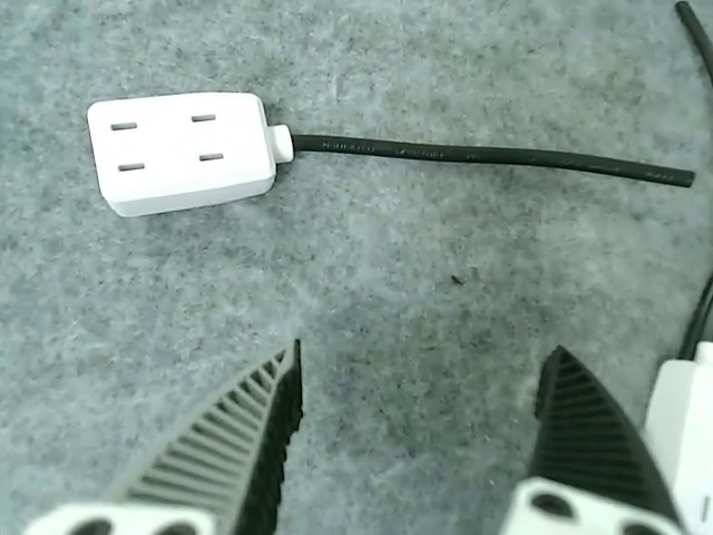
Now determine: the spot at pixel column 179, row 460 or the white socket block at column 183, row 152, which is farther from the camera? Reply in plain English.

The white socket block at column 183, row 152 is further away.

depth from camera for the spot at pixel column 457, row 37
Reply in plain English.

I'd say 18 cm.

What's the depth of the spot at pixel column 340, row 301 in this frame? Reply in plain English.

Estimated at 16 cm.

Guess how far the spot at pixel column 573, row 87 is from the lens. Reply in plain English.

18 cm.

